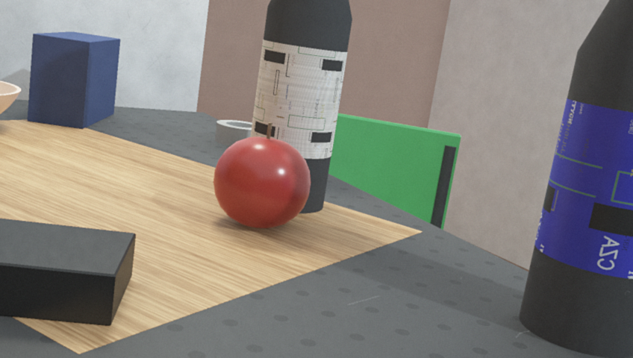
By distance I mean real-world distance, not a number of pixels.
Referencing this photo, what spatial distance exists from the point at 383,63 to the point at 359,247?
3.649 meters

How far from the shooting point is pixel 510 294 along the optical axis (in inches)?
16.33

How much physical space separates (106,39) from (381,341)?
52.7 centimetres

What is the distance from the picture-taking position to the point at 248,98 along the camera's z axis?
142.75 inches

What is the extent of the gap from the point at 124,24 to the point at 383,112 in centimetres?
327.6

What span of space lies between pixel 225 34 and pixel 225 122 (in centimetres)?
281.4

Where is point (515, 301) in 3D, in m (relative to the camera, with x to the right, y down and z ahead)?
(0.110, 0.068, 0.404)

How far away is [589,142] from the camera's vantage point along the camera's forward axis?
335mm

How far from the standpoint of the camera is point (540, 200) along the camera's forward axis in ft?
11.970

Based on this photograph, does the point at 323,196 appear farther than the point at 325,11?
Yes

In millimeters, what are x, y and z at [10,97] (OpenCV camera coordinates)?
(-259, -69, 619)

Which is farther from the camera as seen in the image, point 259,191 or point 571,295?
point 259,191

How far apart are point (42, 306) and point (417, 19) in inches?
155.77

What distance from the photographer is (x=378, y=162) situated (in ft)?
5.924

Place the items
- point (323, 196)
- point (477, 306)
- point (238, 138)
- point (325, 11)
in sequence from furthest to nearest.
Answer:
point (238, 138)
point (323, 196)
point (325, 11)
point (477, 306)

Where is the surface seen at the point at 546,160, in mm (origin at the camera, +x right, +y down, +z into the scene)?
(1138, -90, 3619)

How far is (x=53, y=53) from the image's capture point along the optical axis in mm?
683

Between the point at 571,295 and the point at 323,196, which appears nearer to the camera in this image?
the point at 571,295

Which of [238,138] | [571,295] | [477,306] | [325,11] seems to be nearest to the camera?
[571,295]

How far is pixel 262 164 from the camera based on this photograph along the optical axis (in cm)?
43.9

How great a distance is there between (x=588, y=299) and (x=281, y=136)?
23.7cm

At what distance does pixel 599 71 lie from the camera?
331 millimetres

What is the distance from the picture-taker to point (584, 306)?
343mm
